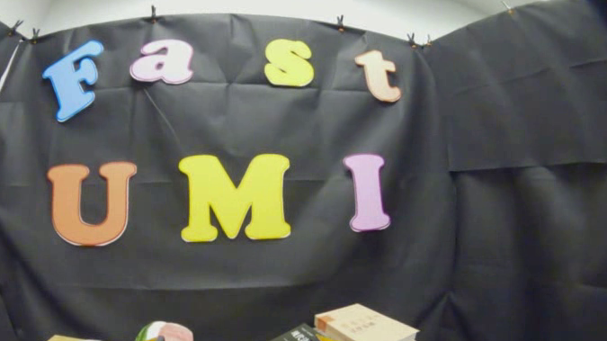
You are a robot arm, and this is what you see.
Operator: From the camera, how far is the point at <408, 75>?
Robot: 48.4 in
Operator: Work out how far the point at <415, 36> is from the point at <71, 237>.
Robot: 74.9 in
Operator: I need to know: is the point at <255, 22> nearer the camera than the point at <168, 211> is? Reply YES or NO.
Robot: NO
